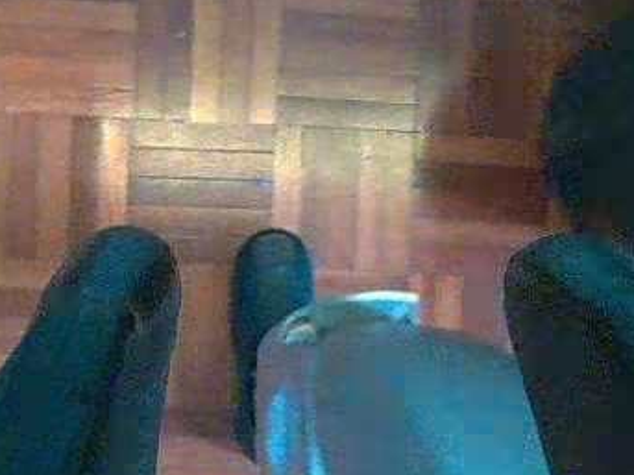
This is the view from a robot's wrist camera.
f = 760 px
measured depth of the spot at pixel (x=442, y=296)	660 mm.
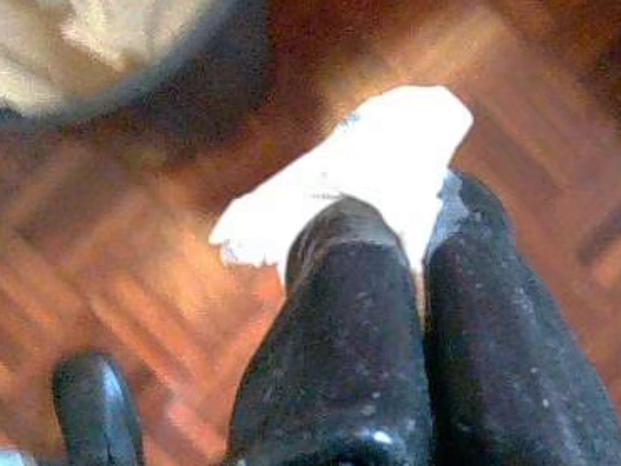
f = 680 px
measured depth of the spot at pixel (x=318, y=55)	675 mm.
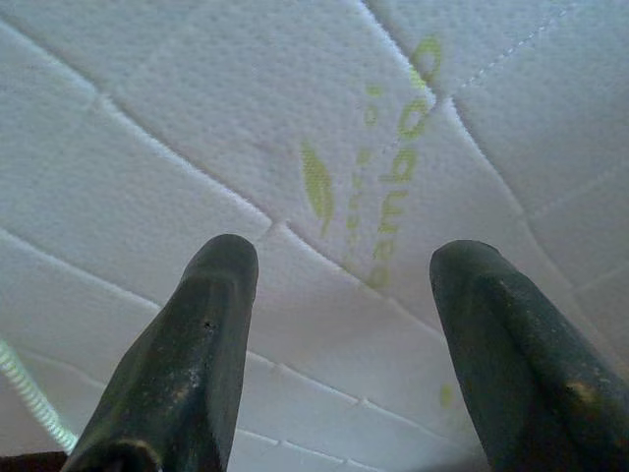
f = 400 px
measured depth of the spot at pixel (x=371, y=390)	347 mm.
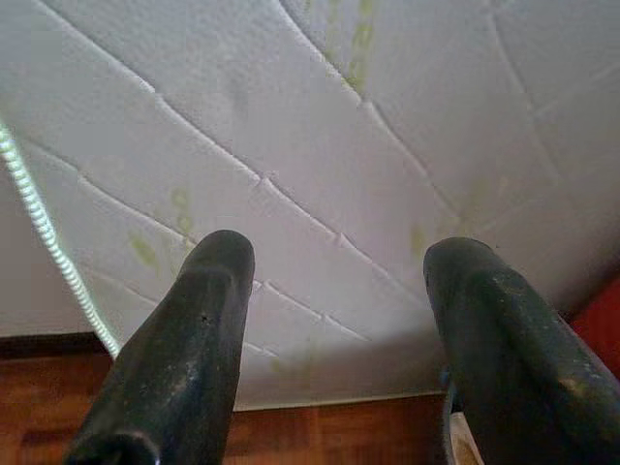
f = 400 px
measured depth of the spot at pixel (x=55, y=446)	629 mm.
